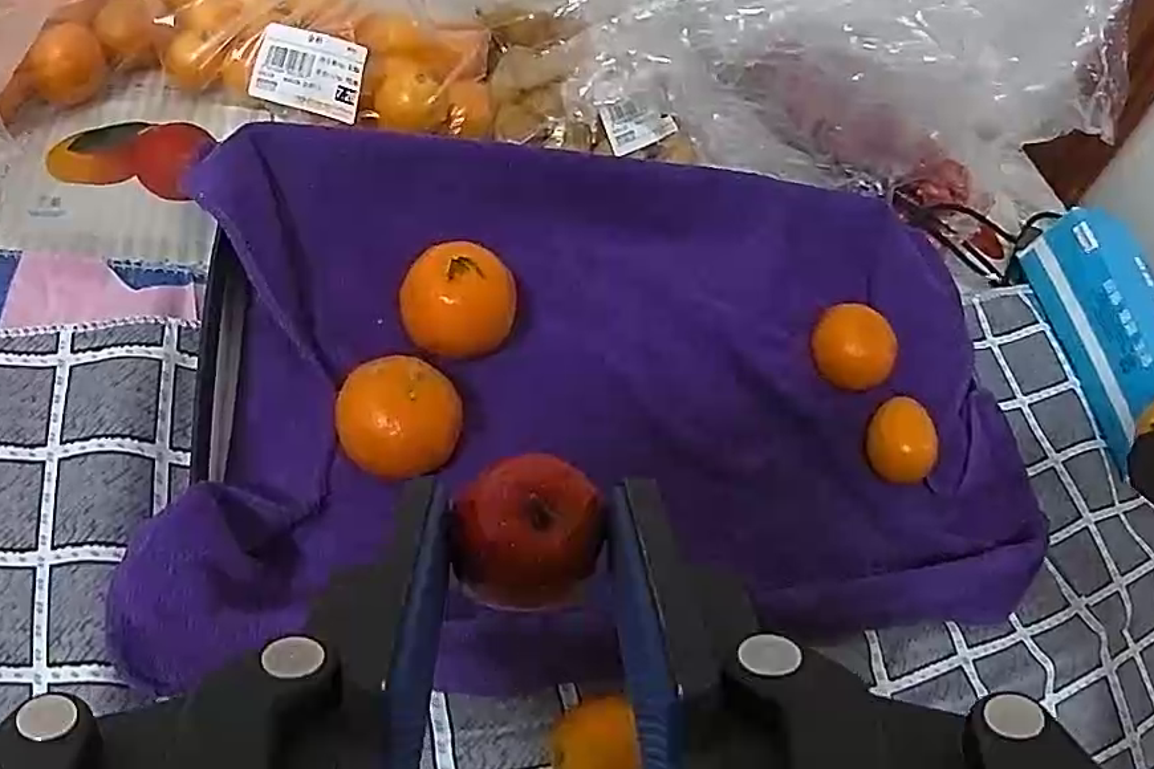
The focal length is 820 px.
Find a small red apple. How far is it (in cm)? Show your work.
Pixel: (528, 525)
Edges: (526, 454), (526, 606)
Apparent size = 606 - 454 = 152 px
Actual size: about 2.2 cm
Distance = focal length * actual size / apparent size = 820 * 2.2 / 152 = 11.9 cm
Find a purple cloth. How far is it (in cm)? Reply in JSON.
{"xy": [675, 292], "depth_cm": 35.7}
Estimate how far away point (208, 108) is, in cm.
36.8
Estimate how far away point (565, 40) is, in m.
0.383
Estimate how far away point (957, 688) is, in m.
0.266
